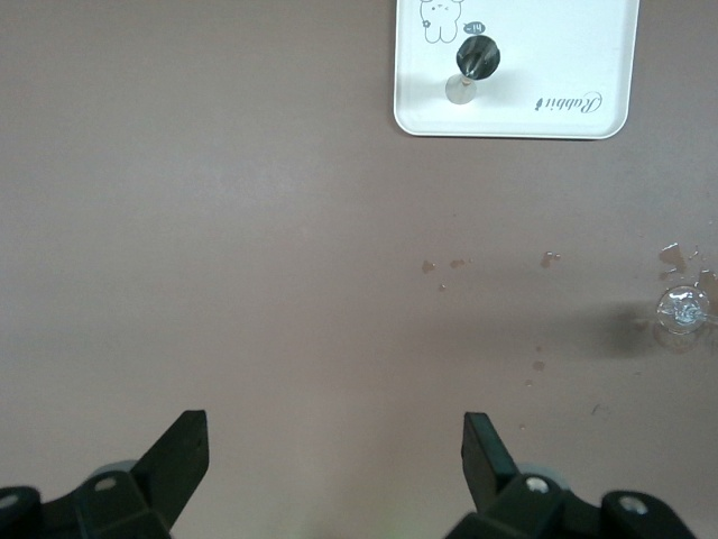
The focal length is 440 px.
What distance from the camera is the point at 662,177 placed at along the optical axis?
23.10 inches

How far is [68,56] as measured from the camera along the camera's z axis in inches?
23.22

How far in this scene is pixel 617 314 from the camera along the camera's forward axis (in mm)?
615

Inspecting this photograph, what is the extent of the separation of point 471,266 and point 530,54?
11.45 inches

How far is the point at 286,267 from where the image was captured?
62.2cm

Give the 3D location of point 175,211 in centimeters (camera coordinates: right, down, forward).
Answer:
(-26.6, -8.9, 61.5)

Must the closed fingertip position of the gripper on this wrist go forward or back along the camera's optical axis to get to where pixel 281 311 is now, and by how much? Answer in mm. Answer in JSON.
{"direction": "forward", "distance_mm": 467}

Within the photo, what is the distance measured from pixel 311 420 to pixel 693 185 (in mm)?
632

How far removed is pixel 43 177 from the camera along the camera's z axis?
0.614 m

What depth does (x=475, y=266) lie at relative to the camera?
0.613m

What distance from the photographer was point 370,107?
588mm

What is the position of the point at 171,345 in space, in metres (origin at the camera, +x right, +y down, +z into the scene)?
(-0.284, 0.105, 0.643)

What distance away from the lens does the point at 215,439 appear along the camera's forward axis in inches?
26.05

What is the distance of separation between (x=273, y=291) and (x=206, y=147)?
220 mm

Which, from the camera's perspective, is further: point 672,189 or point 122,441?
point 122,441

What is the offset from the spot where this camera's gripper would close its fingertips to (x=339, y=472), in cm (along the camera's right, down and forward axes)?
(-2.5, 24.0, 49.8)

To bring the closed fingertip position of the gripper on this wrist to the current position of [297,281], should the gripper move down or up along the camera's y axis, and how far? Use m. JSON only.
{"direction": "up", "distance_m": 0.052}

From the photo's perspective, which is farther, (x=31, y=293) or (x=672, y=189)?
(x=31, y=293)

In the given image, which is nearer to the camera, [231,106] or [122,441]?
[231,106]

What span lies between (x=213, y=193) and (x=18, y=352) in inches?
15.29

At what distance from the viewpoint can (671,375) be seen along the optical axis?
624 millimetres

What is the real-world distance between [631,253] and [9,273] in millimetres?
895

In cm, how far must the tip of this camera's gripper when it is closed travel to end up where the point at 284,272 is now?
47.4

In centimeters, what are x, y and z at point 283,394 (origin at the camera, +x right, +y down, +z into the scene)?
(-11.8, 17.9, 64.8)

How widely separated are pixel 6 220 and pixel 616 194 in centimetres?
86.5
